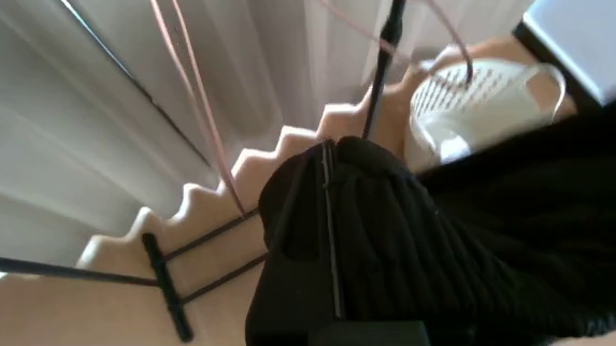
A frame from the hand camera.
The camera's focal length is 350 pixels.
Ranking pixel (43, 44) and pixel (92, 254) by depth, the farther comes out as pixel (92, 254).
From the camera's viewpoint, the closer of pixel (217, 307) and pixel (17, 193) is pixel (17, 193).
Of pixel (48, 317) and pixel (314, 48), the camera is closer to pixel (314, 48).
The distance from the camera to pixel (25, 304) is 1.24 m.
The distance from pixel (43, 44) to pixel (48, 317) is 1.06 m.
